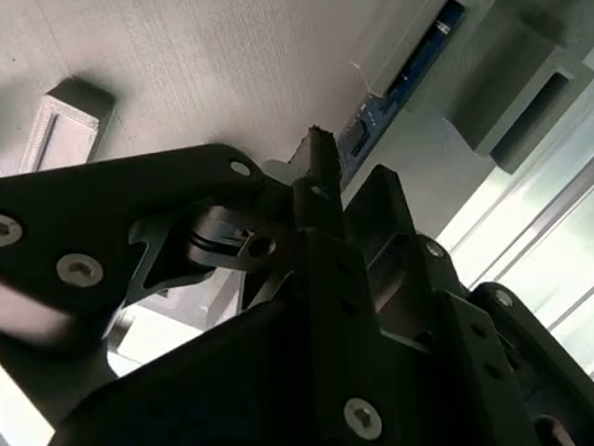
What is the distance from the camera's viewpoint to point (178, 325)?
216 mm

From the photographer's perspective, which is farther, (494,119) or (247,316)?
(494,119)

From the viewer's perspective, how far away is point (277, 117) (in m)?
0.161

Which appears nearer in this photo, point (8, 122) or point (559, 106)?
point (559, 106)

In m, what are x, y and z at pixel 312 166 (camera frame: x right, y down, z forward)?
(0.004, -0.015, 0.135)

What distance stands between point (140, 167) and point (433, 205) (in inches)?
4.39

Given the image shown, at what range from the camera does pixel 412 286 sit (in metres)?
0.112

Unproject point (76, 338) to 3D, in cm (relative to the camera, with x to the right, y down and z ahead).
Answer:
(-3.1, 1.6, 7.2)

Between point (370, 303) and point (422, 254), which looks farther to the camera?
point (422, 254)

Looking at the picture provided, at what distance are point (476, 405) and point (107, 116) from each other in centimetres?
13.4

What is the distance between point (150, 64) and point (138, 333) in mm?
119

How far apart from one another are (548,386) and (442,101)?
0.092m

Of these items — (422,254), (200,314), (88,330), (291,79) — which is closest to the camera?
(88,330)

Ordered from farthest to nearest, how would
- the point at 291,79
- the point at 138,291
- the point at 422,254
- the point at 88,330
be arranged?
the point at 291,79
the point at 422,254
the point at 138,291
the point at 88,330

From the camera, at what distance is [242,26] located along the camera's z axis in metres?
0.146

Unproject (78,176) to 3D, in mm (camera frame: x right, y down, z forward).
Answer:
(-39, -8, 91)

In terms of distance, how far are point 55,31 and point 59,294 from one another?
0.109 meters

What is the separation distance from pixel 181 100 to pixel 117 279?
95 mm

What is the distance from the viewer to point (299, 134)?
0.538 feet

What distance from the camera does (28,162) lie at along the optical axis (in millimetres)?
157

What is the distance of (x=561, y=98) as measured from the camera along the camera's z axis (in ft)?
0.435

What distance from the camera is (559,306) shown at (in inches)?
8.22

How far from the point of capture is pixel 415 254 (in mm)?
121
